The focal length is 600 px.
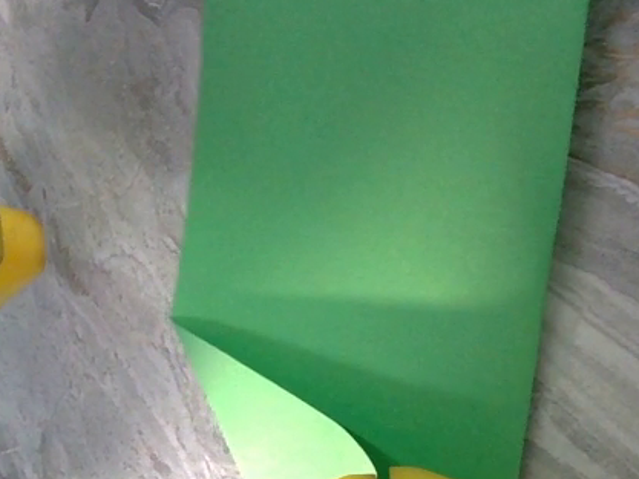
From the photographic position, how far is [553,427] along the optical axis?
9.8 cm

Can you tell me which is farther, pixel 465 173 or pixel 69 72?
pixel 69 72

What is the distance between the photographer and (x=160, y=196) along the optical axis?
0.177m

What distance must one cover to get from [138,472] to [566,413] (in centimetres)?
13.6

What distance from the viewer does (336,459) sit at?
127 mm

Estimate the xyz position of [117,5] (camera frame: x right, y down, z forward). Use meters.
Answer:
(-0.061, -0.072, 0.193)

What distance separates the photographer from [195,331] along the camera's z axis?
0.160 meters

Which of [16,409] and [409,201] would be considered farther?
[16,409]

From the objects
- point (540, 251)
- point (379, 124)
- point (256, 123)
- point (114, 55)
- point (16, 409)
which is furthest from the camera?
point (16, 409)

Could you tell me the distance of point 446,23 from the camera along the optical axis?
11.3 cm

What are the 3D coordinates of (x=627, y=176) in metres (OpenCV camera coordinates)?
(0.049, -0.010, 0.092)

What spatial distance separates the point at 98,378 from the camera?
0.199 metres

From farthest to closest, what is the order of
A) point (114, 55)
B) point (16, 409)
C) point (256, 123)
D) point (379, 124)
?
point (16, 409)
point (114, 55)
point (256, 123)
point (379, 124)

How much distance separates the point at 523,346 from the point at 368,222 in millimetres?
41

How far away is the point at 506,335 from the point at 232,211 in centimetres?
7.8

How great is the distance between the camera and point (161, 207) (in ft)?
0.578

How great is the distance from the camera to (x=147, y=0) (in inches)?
7.18

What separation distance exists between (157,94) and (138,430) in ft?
0.328

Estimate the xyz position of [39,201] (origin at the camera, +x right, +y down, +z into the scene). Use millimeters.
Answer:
(-101, -14, 228)

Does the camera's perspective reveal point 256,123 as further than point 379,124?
Yes

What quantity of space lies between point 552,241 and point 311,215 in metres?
0.055

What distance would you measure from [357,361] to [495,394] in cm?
3.1

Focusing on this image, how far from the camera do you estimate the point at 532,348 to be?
0.100m
